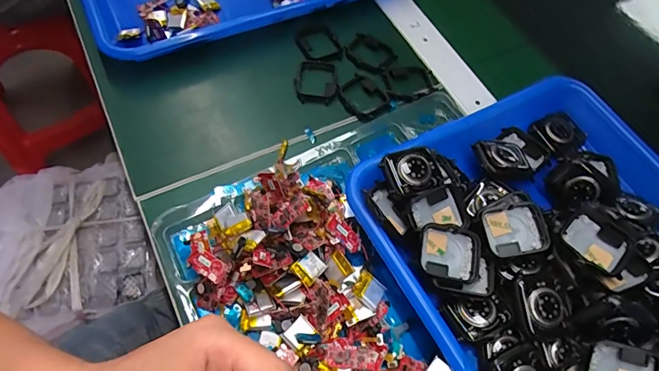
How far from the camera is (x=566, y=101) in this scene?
0.366 meters

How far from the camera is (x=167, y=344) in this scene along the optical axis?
0.200m

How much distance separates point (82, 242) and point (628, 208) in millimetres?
881

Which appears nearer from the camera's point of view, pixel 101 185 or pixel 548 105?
pixel 548 105

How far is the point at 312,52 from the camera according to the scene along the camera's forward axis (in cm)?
41.4

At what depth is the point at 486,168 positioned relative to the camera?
316 mm

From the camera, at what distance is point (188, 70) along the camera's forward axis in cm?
41.4

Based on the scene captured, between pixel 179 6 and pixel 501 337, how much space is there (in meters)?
0.400

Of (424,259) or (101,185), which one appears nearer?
(424,259)

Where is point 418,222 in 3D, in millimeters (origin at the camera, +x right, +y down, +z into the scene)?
(63, 26, 297)

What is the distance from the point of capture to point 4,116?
106.0 cm

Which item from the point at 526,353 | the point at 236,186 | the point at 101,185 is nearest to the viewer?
the point at 526,353

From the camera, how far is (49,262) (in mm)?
801

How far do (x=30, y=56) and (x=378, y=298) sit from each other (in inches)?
67.10

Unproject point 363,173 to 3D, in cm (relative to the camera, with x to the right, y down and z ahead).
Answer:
(2.5, -0.9, 30.8)

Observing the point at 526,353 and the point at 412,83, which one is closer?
the point at 526,353

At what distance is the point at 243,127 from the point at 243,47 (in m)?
0.100

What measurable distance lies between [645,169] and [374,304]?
0.267m

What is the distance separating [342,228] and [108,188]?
0.771 metres

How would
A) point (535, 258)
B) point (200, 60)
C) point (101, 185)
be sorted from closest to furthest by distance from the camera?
point (535, 258), point (200, 60), point (101, 185)

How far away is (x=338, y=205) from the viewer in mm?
313

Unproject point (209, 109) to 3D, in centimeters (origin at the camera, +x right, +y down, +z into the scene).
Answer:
(-10.7, -6.8, 37.5)

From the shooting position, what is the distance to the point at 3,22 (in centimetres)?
90.8
